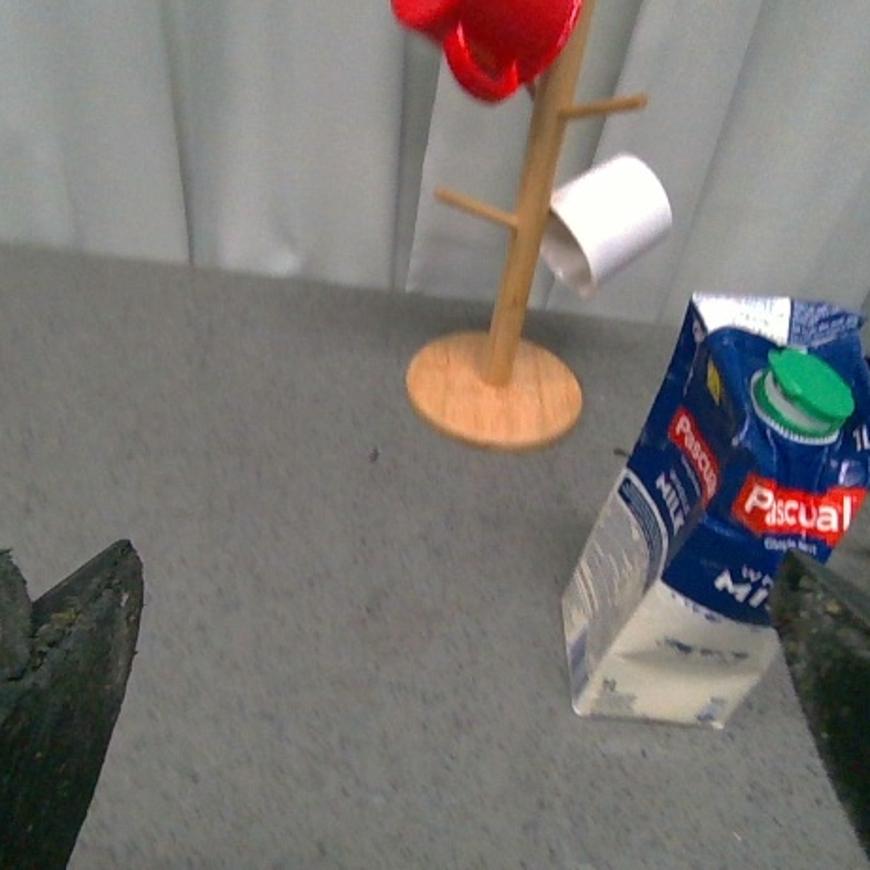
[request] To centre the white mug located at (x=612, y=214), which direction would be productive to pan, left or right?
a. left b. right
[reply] b.
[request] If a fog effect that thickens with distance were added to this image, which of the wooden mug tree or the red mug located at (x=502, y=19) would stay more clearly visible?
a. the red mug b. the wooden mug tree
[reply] a.
